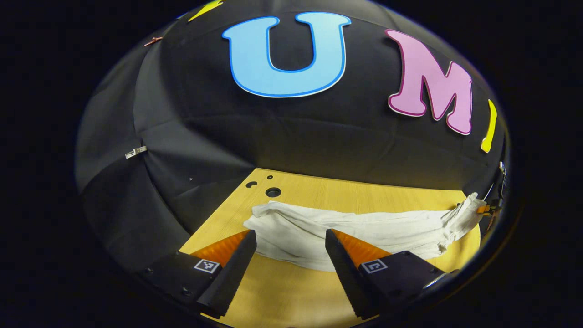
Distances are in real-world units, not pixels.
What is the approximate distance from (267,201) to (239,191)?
127 millimetres

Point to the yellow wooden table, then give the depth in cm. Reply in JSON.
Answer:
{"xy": [364, 191], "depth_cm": 50.0}

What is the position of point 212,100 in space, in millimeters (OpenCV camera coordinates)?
(-261, -247, 384)

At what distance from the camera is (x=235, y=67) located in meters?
0.282

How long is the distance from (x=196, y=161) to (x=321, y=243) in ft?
1.982

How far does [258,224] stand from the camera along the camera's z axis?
0.369 meters

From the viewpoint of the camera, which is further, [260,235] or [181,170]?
[181,170]

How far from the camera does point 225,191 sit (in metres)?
0.673

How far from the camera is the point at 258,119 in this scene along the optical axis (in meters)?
0.414

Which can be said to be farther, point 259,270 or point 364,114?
point 364,114

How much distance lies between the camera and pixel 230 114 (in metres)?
0.418

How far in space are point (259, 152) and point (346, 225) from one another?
41.7 centimetres

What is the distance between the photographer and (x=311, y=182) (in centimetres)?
56.9

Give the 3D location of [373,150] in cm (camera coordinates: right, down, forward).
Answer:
(24.8, -5.8, 39.0)

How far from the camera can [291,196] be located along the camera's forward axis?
498 millimetres

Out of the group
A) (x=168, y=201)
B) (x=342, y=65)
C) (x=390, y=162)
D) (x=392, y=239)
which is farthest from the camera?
(x=168, y=201)

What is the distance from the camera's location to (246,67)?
280 millimetres

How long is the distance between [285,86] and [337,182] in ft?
1.425
